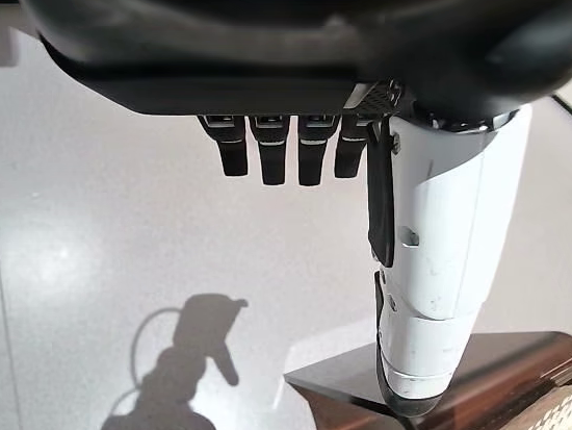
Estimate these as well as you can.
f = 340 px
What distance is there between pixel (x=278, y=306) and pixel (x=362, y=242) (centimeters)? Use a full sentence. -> Pixel (x=278, y=306) and pixel (x=362, y=242) sit about 26.0 centimeters from each other.
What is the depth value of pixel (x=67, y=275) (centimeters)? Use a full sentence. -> Measured from the camera, pixel (x=67, y=275) is 61.1 centimeters away.
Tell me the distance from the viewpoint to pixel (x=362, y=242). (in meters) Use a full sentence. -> Measured from the camera, pixel (x=362, y=242) is 0.802 meters away.
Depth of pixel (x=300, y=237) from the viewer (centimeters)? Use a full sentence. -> From the lens, pixel (x=300, y=237) is about 76.6 centimeters away.
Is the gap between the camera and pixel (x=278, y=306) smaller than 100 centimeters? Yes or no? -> yes
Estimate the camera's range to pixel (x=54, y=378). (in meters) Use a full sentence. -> The distance between the lens and pixel (x=54, y=378) is 0.542 meters.
